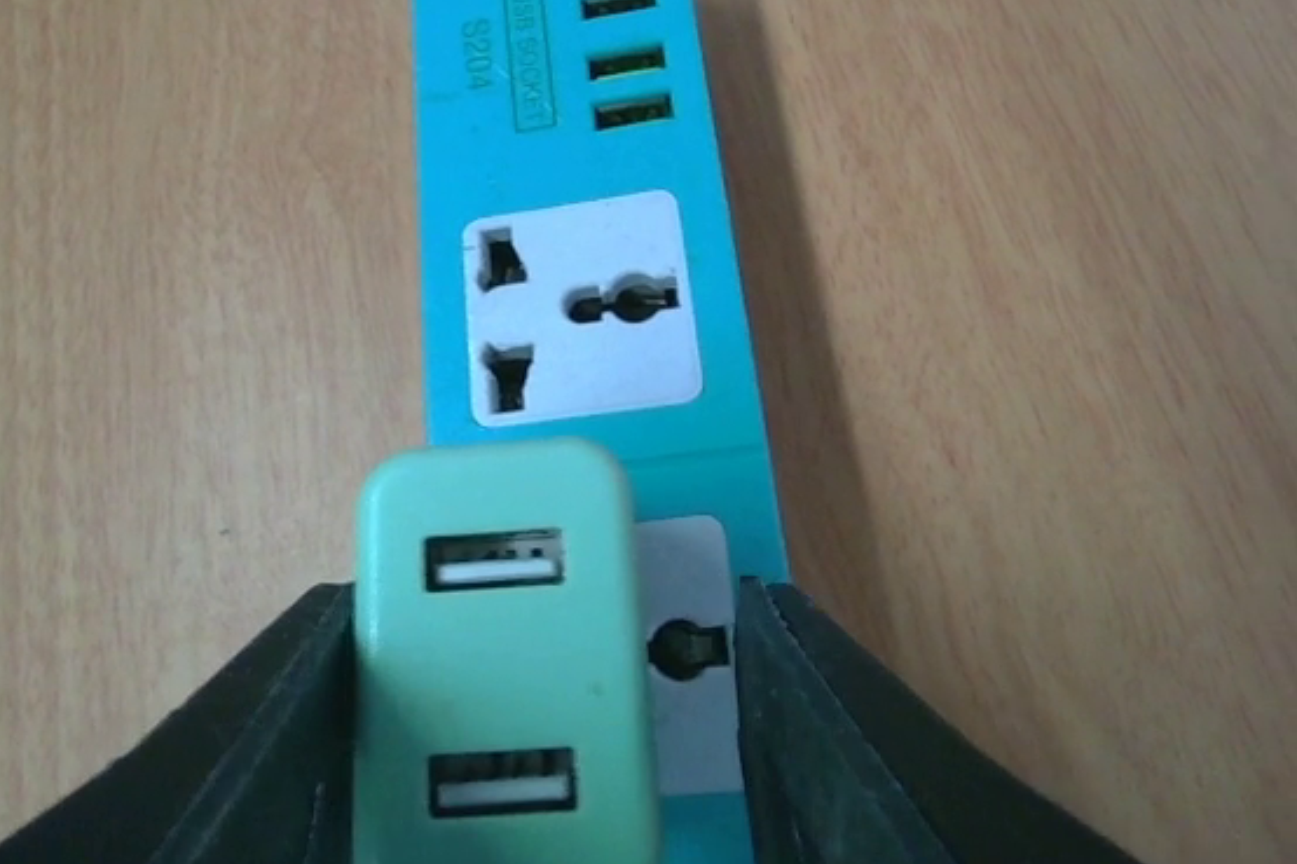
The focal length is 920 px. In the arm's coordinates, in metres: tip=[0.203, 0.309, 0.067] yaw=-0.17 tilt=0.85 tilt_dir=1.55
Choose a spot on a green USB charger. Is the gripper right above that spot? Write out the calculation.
Green USB charger: at (502, 717)
Where the gripper would land: (552, 633)
Gap right in the picture ≈ -0.001 m
Gap up in the picture ≈ -0.007 m
Picture right, in the arm's axes = (cos(yaw), sin(yaw)) = (cos(-0.17), sin(-0.17)) = (0.986, -0.169)
Picture up, in the arm's axes = (-sin(yaw), cos(yaw)) = (0.169, 0.986)
Move = gap right * picture right + gap up * picture up = -0.001 * (0.986, -0.169) + (-0.007) * (0.169, 0.986) = (-0.002, -0.007) m
New position = tip + move = (0.203, 0.309) + (-0.002, -0.007) = (0.201, 0.302) m
Distance to move = sqrt((-0.002)^2 + (-0.007)^2) = 0.007 m
Lined up (within 0.02 m)? 0.007 < 0.02, so yes
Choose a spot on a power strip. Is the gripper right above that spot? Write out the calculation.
Power strip: at (581, 272)
Where the gripper would land: (552, 633)
Gap right in the picture ≈ 0.000 m
Gap up in the picture ≈ 0.053 m
Picture right, in the arm's axes = (cos(yaw), sin(yaw)) = (cos(-0.17), sin(-0.17)) = (0.986, -0.169)
Picture up, in the arm's axes = (-sin(yaw), cos(yaw)) = (0.169, 0.986)
Move = gap right * picture right + gap up * picture up = 0.000 * (0.986, -0.169) + 0.053 * (0.169, 0.986) = (0.009, 0.052) m
New position = tip + move = (0.203, 0.309) + (0.009, 0.052) = (0.212, 0.361) m
Distance to move = sqrt(0.009^2 + 0.052^2) = 0.053 m
Lined up (within 0.02 m)? 0.053 >= 0.02, so no
